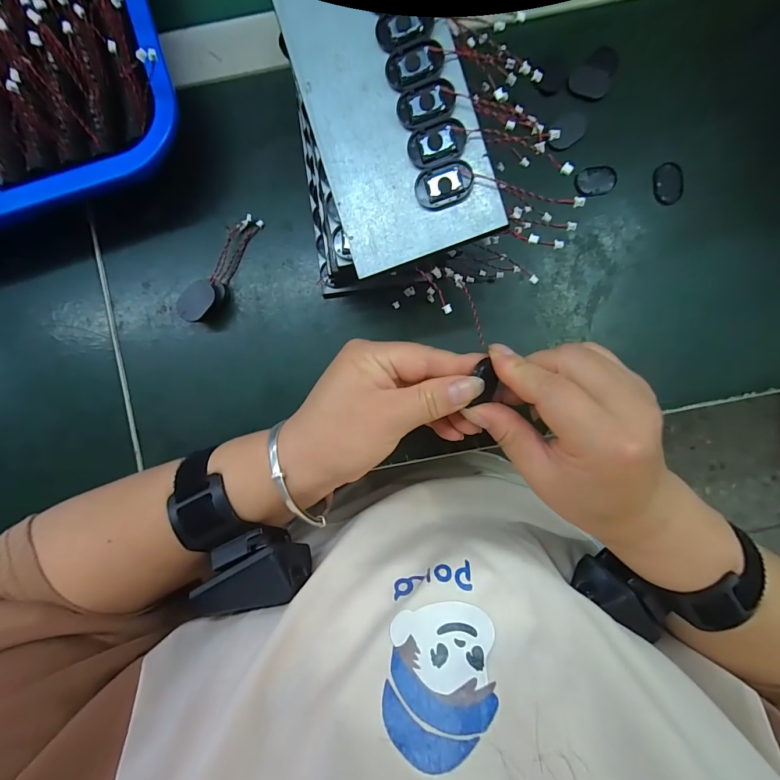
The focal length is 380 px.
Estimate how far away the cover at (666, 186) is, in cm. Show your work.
Edge pixels: (668, 162), (668, 206)
Actual size: about 3.2 cm
Apparent size = 206 - 162 = 44 px
Distance = focal length * actual size / apparent size = 380 * 3.2 / 44 = 27.6 cm
